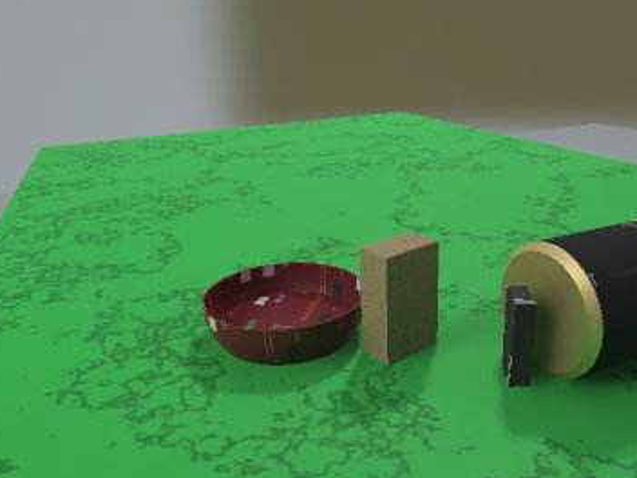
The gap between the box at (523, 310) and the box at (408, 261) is 4.3cm.
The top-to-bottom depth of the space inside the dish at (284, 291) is 2.1cm.
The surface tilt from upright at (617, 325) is 8°.
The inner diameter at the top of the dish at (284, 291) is 10.1cm.
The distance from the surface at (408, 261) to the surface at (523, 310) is 6.6cm.
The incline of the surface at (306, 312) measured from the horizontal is 0°.
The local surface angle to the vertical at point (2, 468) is 90°.
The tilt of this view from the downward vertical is 71°.
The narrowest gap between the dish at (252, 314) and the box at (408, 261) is 0.5cm.
